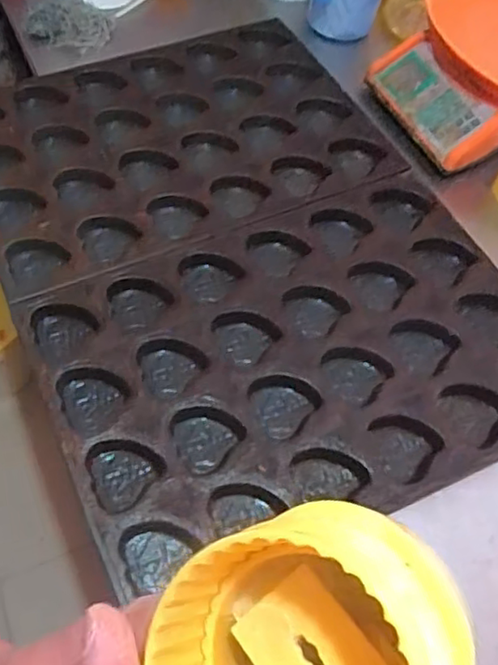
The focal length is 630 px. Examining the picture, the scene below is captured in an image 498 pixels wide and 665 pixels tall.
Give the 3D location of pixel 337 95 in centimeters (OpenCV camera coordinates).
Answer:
(13.5, -38.0, 102.3)

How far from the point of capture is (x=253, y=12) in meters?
1.15

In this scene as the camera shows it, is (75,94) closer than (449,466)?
No

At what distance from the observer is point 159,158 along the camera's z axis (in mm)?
924

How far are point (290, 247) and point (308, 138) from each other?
0.21 metres

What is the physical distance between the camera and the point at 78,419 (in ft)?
2.30

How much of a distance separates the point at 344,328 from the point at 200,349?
7.23 inches

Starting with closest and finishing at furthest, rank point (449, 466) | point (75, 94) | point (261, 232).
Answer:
point (449, 466), point (261, 232), point (75, 94)

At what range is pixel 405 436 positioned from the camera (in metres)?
0.72

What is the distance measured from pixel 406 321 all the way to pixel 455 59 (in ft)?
1.45

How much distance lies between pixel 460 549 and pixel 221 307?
38.3 centimetres

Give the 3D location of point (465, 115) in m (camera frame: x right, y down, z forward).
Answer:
(0.308, -0.317, 0.949)

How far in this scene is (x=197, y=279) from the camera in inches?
32.16

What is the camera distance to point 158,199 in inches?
34.46

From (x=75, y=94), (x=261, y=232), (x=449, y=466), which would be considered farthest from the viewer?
(x=75, y=94)

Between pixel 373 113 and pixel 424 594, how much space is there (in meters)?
0.96

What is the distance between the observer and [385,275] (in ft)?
2.81

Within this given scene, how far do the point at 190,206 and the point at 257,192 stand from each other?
3.90 inches

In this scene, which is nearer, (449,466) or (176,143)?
(449,466)

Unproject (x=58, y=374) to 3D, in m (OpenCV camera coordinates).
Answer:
(-0.228, 0.049, 0.724)

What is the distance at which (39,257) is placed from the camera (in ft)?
2.64

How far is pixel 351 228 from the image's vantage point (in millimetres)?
888
